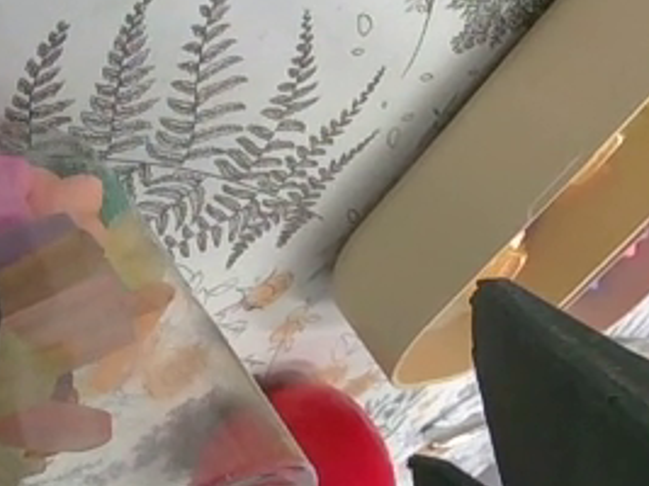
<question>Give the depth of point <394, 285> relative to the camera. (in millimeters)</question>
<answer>Maybe 299 millimeters.</answer>
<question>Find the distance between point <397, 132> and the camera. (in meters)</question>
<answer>That's 0.286 meters.</answer>
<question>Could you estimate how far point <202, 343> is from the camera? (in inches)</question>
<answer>Point <202, 343> sits about 7.1 inches away.</answer>
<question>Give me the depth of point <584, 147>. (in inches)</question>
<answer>It's roughly 10.4 inches from the lens.</answer>
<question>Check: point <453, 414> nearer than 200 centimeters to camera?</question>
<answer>yep</answer>
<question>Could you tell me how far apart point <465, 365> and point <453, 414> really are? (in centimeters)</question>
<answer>Somewhere around 26.1 centimeters.</answer>
